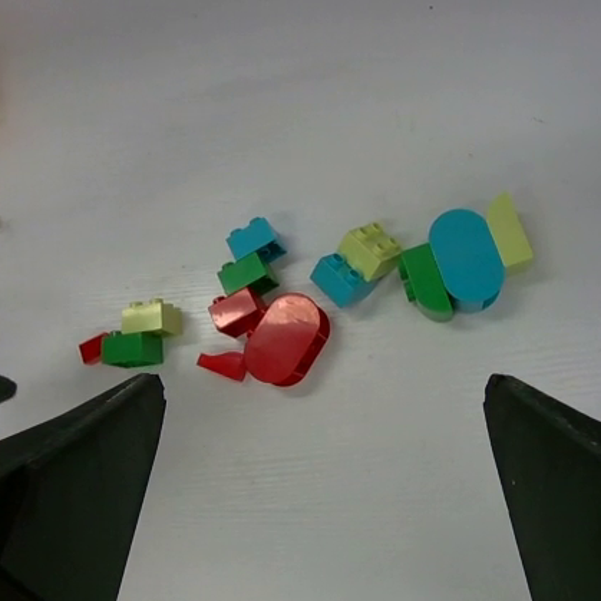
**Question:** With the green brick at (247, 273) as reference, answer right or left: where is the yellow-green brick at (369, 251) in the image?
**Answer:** Right.

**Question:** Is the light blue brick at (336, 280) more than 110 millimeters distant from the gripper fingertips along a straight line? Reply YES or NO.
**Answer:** YES.

